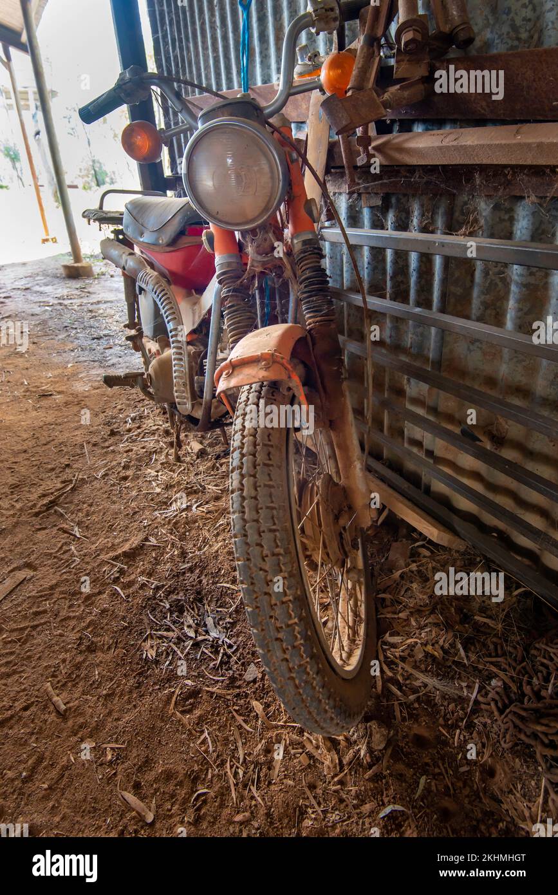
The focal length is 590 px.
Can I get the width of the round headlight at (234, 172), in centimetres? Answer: 16.6cm.
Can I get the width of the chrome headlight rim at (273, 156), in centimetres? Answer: 16.3cm.
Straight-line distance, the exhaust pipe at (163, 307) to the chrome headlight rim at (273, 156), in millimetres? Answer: 703mm.
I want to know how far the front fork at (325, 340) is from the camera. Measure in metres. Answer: 1.012m.
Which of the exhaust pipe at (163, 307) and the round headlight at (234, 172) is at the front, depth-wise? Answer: The round headlight.
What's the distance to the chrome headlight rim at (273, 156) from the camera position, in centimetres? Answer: 91.0cm.
